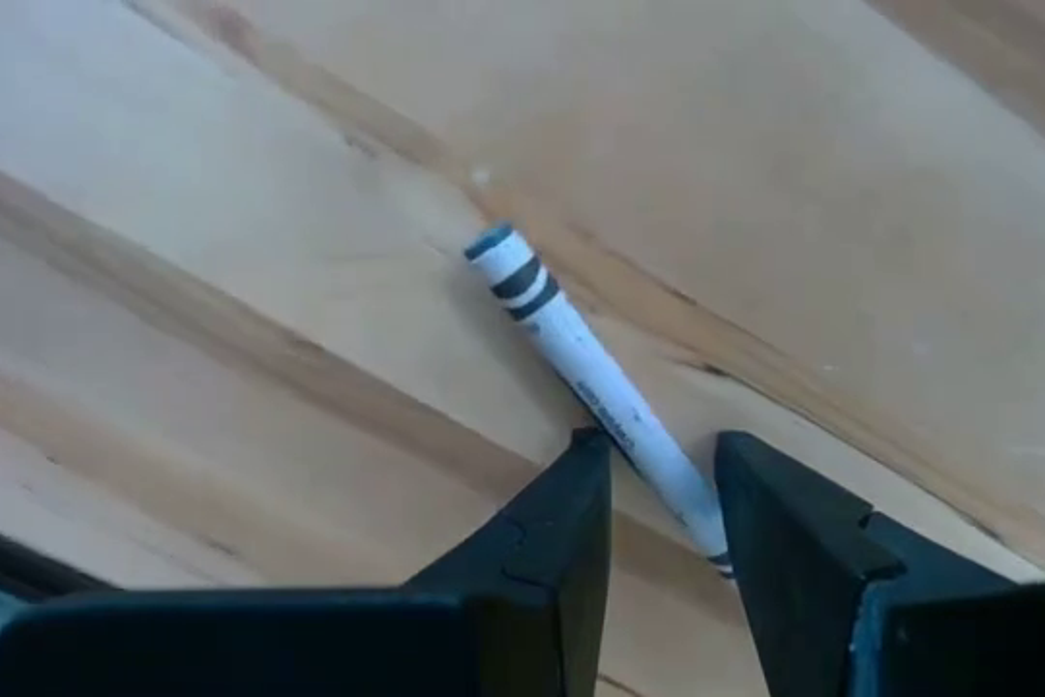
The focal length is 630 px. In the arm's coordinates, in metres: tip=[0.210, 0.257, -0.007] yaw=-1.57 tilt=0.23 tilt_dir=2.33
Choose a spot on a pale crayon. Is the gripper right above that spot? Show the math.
Pale crayon: at (567, 337)
Going straight down, the gripper lands at: (676, 454)
Error right in the picture ≈ -0.018 m
Error up in the picture ≈ 0.023 m
Picture right, in the arm's axes = (cos(yaw), sin(yaw)) = (cos(-1.57), sin(-1.57)) = (0.001, -1.000)
Picture up, in the arm's axes = (-sin(yaw), cos(yaw)) = (1.000, 0.001)
Move = error right × picture right + error up × picture up = -0.018 × (0.001, -1.000) + 0.023 × (1.000, 0.001) = (0.023, 0.018) m
New position = tip + move = (0.210, 0.257) + (0.023, 0.018) = (0.233, 0.275) m
Distance to move = √(0.023² + 0.018²) = 0.029 m
Lined up (within 0.02 m)? 0.029 ≥ 0.02, so no
